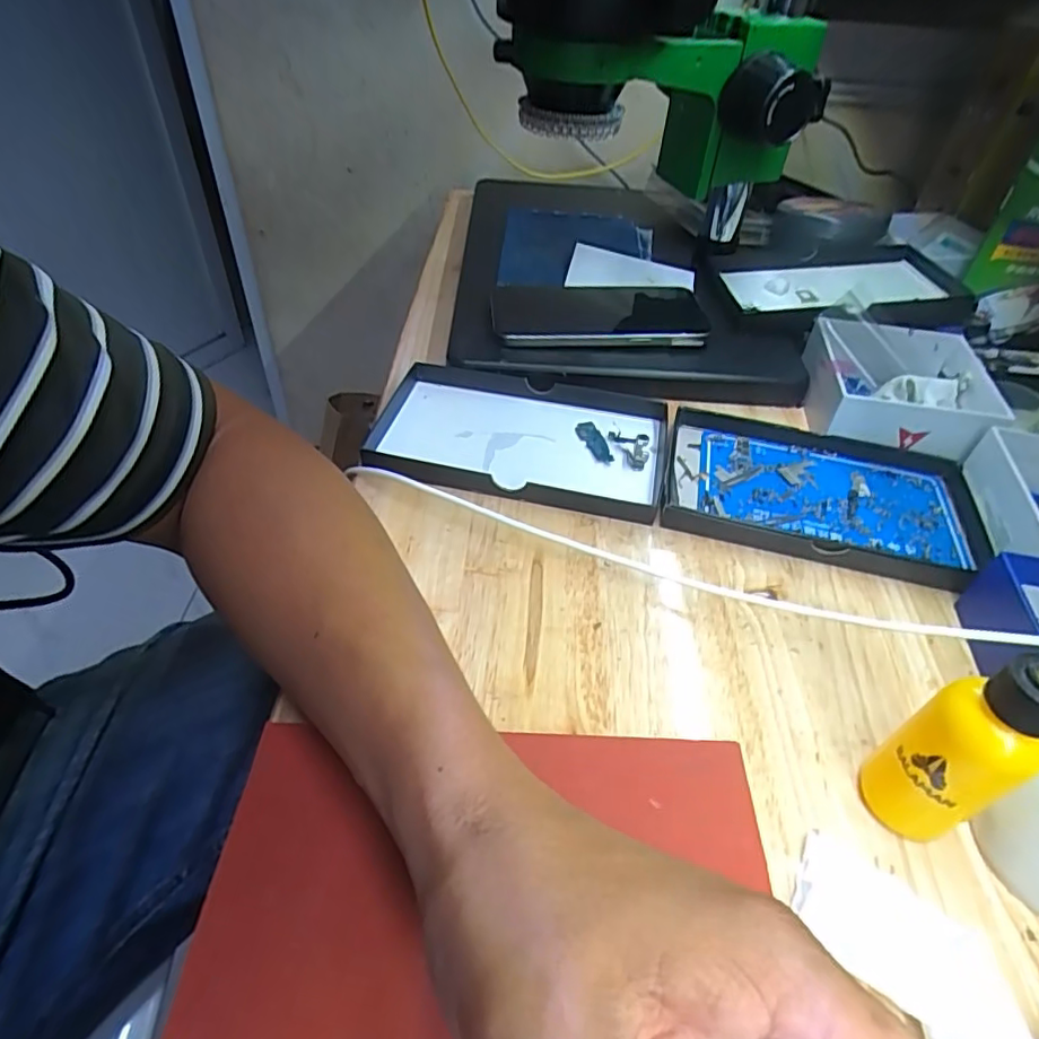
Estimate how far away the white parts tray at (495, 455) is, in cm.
39.8
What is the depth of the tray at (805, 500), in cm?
37.4
